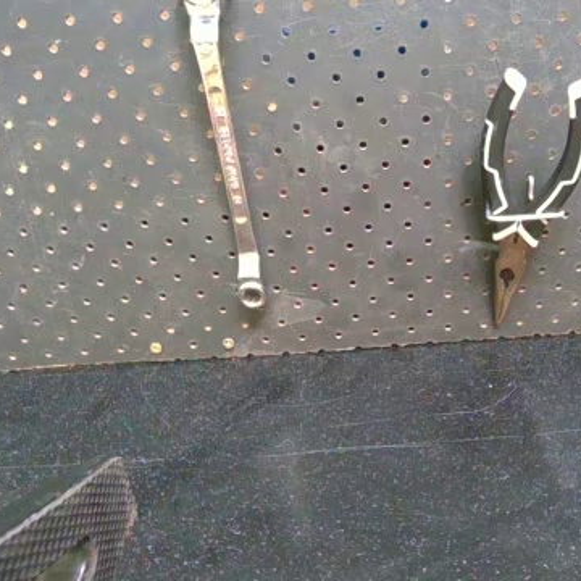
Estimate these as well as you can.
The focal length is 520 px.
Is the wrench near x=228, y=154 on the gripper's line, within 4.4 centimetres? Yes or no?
no
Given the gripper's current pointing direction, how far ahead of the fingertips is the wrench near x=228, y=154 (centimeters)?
roughly 23.6 centimetres
